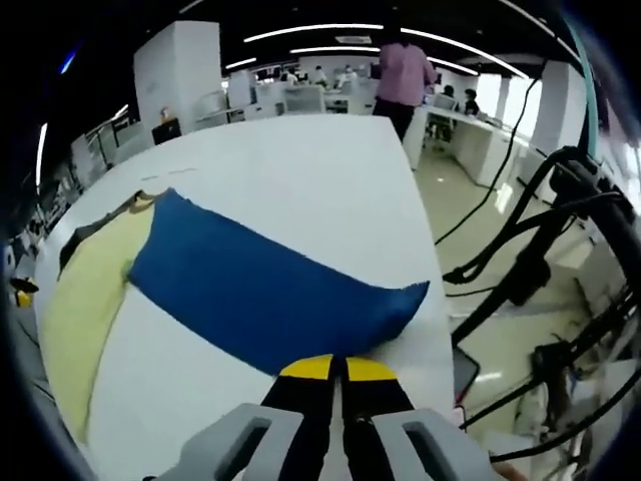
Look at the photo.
distance camera to the spot at (192, 172) (inches):
14.6
range to the spot at (380, 138) (inches):
18.2
the spot at (280, 192) depth value (inches):
10.6
the spot at (324, 211) observed depth (inches):
9.2
more distant: the spot at (420, 269) or the spot at (351, 221):
spot at (351, 221)
the spot at (468, 121) z-depth (inches):
62.0
